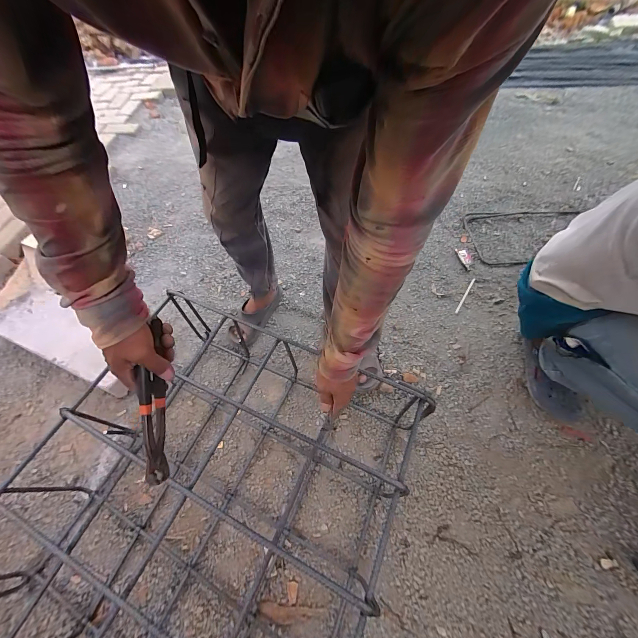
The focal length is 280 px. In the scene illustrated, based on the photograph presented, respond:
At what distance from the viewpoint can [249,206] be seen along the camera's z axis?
637 mm

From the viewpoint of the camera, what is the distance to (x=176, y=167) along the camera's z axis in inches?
56.10

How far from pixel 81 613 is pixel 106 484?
234mm

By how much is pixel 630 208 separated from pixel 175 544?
1.10 m

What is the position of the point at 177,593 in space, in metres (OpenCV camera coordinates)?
(-0.303, 0.586, 0.606)

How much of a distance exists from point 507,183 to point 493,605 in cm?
139.7

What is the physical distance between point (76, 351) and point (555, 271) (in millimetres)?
1254

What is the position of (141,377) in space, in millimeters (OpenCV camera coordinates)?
(-234, 77, 372)

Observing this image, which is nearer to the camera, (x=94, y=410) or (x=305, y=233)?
(x=94, y=410)

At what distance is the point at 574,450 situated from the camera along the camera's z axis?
2.258ft

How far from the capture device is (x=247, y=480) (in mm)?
714

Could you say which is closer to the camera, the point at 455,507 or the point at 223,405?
the point at 455,507

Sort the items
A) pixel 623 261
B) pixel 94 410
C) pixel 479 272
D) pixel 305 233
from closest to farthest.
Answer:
pixel 623 261, pixel 94 410, pixel 479 272, pixel 305 233

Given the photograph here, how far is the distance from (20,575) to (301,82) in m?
1.03

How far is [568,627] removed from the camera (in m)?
0.54

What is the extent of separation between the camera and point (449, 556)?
611 millimetres

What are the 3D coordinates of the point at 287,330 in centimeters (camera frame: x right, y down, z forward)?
(-10.6, 3.9, 94.6)

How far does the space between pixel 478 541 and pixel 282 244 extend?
1069 mm

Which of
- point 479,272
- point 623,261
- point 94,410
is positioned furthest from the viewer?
point 479,272

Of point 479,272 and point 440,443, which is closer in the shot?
point 440,443

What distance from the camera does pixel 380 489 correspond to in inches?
26.86

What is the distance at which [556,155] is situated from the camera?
4.061 feet

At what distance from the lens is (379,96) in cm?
22.3
